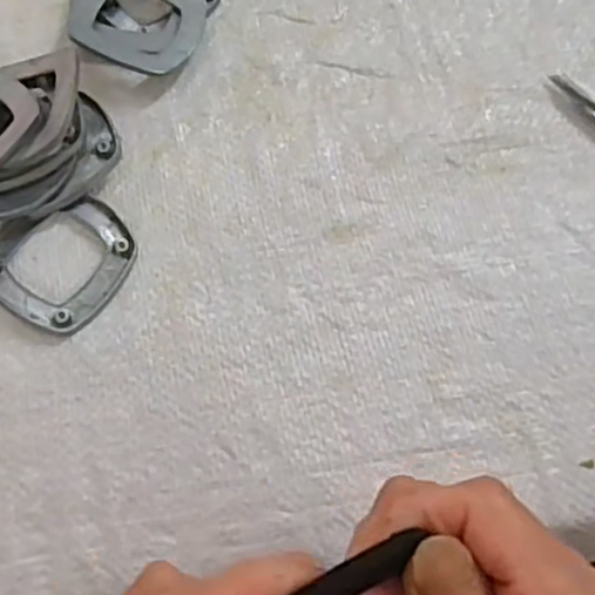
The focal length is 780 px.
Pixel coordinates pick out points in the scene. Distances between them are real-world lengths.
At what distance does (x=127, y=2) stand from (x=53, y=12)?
0.04 m

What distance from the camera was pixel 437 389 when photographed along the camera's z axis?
1.113ft

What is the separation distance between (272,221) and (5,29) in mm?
167

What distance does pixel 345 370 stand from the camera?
336mm

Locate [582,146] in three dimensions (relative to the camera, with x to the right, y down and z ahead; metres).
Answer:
(0.132, -0.072, 0.384)

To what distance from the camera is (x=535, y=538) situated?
22.0cm

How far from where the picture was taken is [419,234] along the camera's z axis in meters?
0.36

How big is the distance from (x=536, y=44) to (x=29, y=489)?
0.32 metres

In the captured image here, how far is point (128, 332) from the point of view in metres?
0.33

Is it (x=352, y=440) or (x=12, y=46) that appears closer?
(x=352, y=440)

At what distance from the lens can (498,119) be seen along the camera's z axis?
38.2 centimetres

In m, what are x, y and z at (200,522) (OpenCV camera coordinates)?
(-0.038, 0.085, 0.308)

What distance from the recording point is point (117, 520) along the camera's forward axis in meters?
0.30

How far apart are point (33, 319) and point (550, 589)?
0.677ft

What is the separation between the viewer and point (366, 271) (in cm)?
35.3

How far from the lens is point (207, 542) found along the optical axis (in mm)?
306

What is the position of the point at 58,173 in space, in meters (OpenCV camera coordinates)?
(-0.104, -0.054, 0.328)

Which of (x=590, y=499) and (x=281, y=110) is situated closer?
(x=590, y=499)

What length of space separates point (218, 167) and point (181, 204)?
1.02 inches

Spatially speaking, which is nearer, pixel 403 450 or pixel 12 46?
pixel 403 450

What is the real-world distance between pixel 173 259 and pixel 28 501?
0.374 feet
